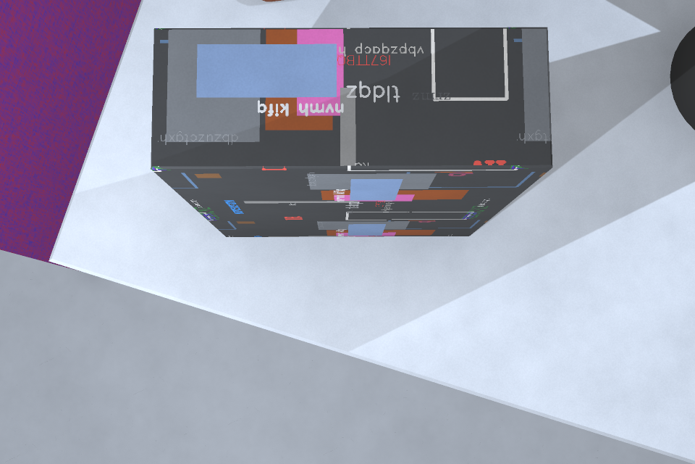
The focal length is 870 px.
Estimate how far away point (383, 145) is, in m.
0.322
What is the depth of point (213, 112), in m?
0.323
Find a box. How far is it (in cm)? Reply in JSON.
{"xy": [350, 127], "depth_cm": 32.3}
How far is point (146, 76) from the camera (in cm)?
54.4
